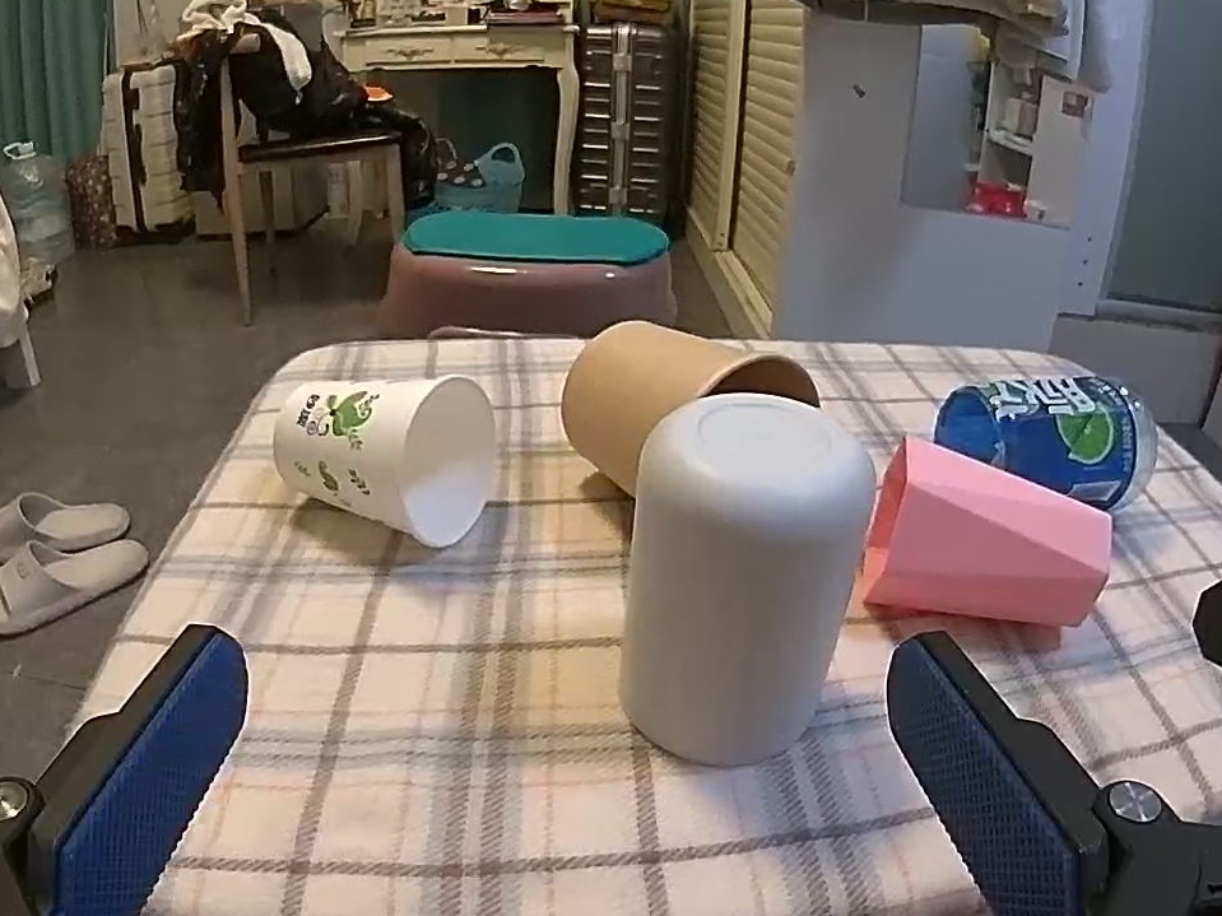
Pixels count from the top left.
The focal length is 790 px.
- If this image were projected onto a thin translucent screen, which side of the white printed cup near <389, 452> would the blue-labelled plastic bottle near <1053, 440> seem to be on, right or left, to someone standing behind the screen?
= left
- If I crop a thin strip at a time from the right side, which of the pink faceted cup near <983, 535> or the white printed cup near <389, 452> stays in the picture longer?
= the white printed cup
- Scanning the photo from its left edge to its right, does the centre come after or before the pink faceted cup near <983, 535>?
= before
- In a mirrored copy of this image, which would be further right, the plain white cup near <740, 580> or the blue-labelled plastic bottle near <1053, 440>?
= the plain white cup
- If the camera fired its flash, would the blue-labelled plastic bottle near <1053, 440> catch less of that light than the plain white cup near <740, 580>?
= yes
